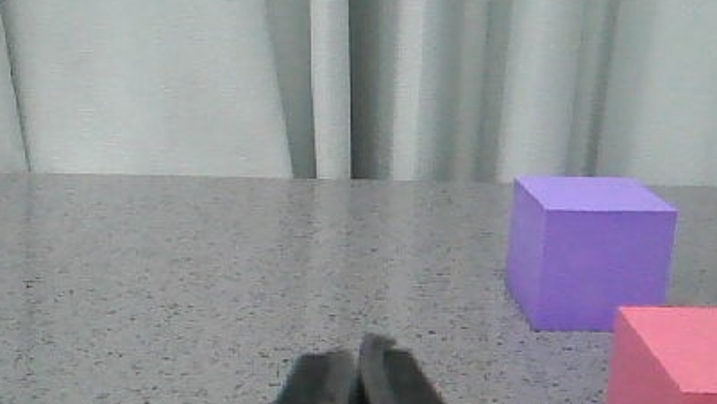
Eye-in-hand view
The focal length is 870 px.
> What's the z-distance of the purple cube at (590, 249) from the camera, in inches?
15.8 in.
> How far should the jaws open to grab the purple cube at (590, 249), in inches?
3.2 in.
